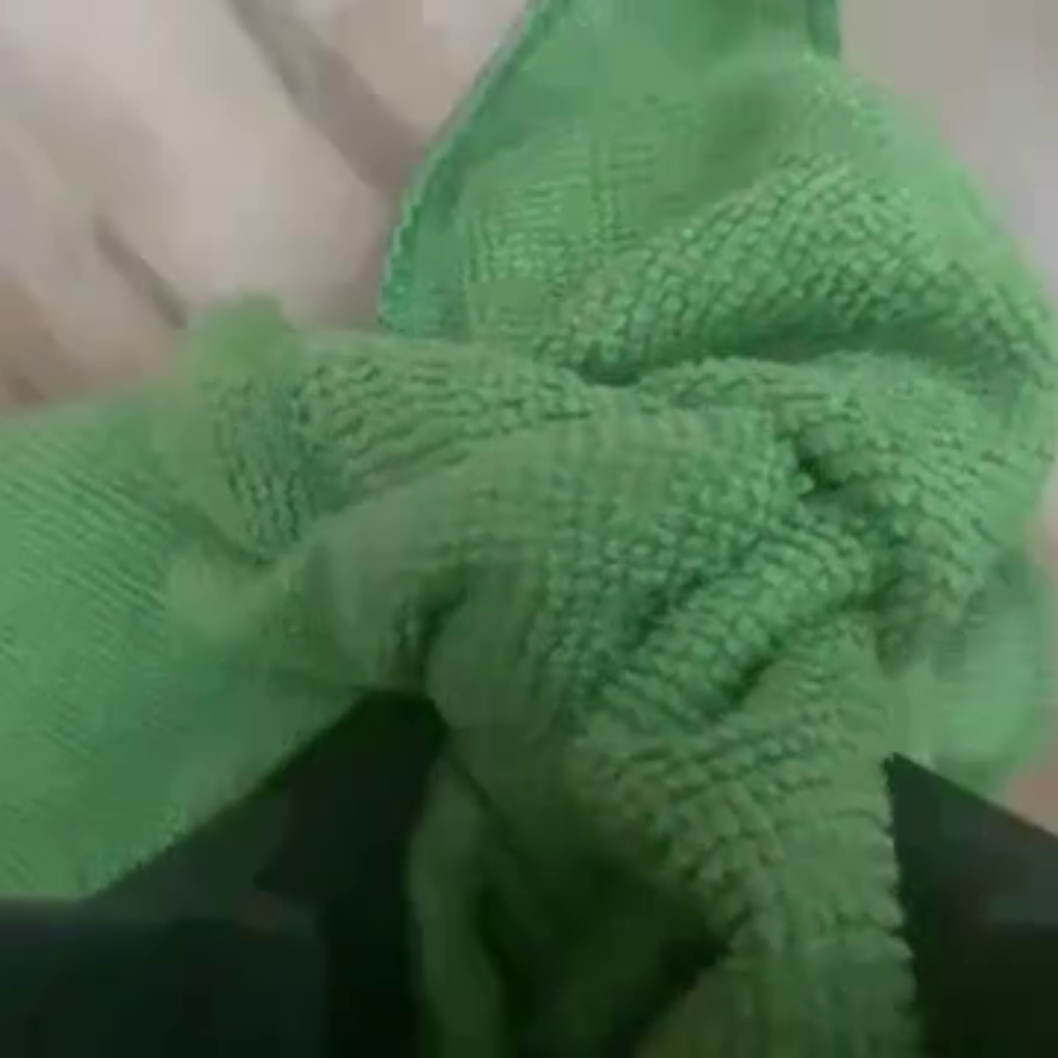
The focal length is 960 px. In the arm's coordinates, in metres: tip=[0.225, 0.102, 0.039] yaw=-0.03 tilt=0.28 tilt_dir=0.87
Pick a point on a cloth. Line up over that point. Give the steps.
Cloth: pixel (709, 692)
Going straight down, the gripper lands at: (565, 697)
Gap right in the image ≈ 0.004 m
Gap up in the image ≈ 0.009 m
Image right, in the arm's axes = (cos(yaw), sin(yaw)) = (cos(-0.03), sin(-0.03)) = (1.000, -0.030)
Image up, in the arm's axes = (-sin(yaw), cos(yaw)) = (0.030, 1.000)
Move = gap right × image right + gap up × image up = 0.004 × (1.000, -0.030) + 0.009 × (0.030, 1.000) = (0.004, 0.009) m
Target = tip + move = (0.225, 0.102) + (0.004, 0.009) = (0.229, 0.111) m
Length of the move = √(0.004² + 0.009²) = 0.010 m
Already lined up (within 0.02 m)? 0.010 < 0.02, so yes
